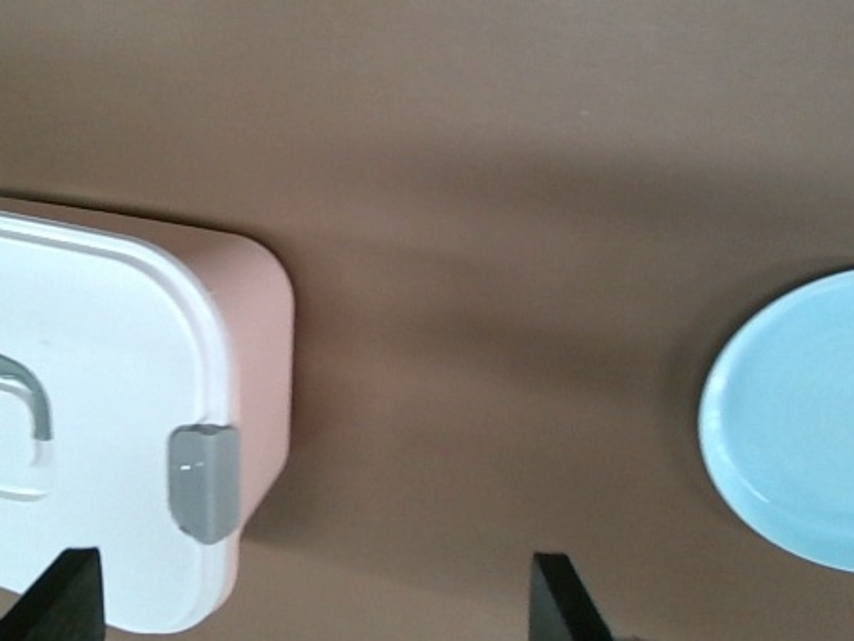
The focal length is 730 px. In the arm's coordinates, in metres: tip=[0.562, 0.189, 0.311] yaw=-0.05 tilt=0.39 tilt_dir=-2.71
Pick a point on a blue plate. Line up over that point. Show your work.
Blue plate: pixel (834, 413)
Going straight down, the gripper lands at: (524, 260)
Error right in the image ≈ 0.179 m
Error up in the image ≈ -0.077 m
Image right, in the arm's axes = (cos(yaw), sin(yaw)) = (cos(-0.05), sin(-0.05)) = (0.999, -0.050)
Image up, in the arm's axes = (-sin(yaw), cos(yaw)) = (0.050, 0.999)
Move = error right × image right + error up × image up = 0.179 × (0.999, -0.050) + (-0.077) × (0.050, 0.999) = (0.175, -0.086) m
Goal = tip + move = (0.562, 0.189) + (0.175, -0.086) = (0.737, 0.103) m
Distance to move = √(0.175² + (-0.086)²) = 0.195 m
Lined up already (within 0.02 m)? 0.195 ≥ 0.02, so no
